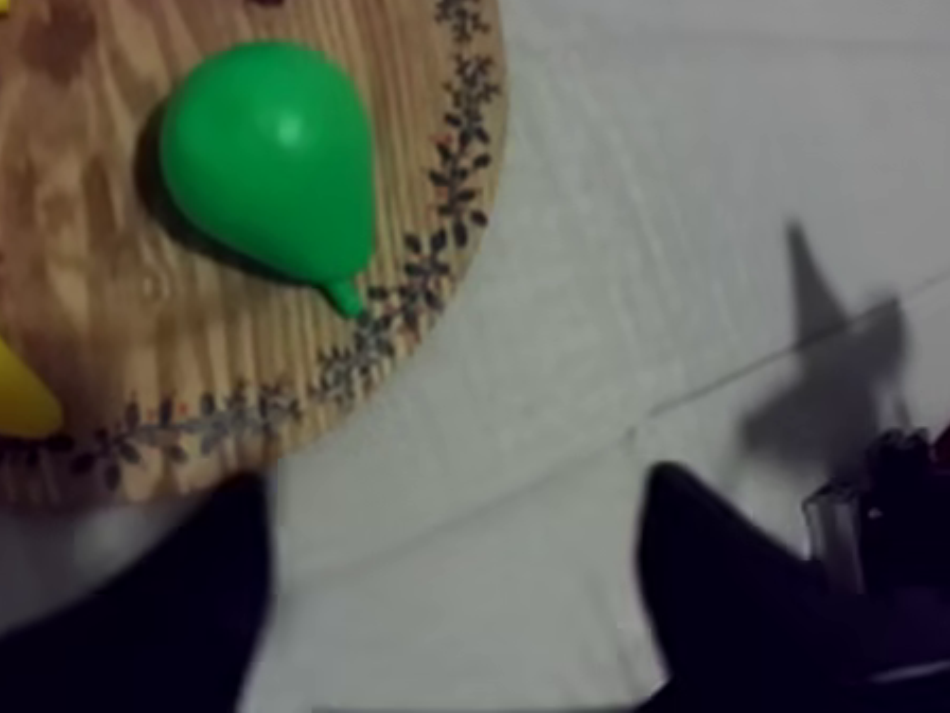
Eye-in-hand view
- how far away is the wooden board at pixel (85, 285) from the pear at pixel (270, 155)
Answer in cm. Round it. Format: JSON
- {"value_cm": 8}
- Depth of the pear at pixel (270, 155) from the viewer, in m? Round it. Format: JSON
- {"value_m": 0.24}
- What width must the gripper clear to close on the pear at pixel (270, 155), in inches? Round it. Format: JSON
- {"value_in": 3}
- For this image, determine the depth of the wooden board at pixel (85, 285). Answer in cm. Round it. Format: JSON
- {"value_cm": 26}
